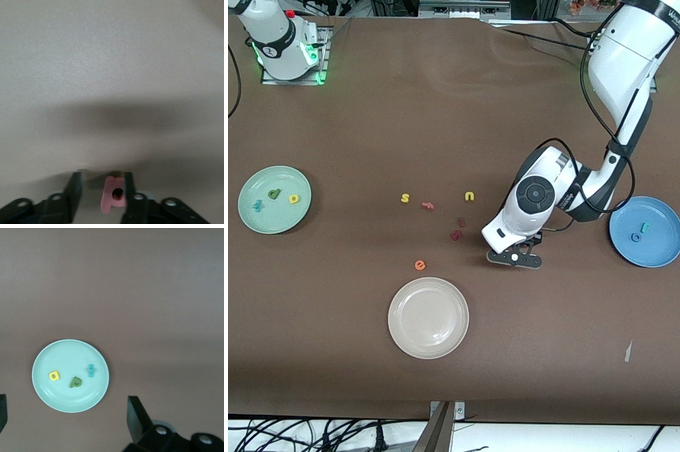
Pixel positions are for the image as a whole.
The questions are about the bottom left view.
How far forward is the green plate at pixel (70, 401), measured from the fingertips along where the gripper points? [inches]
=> About 14.6 in
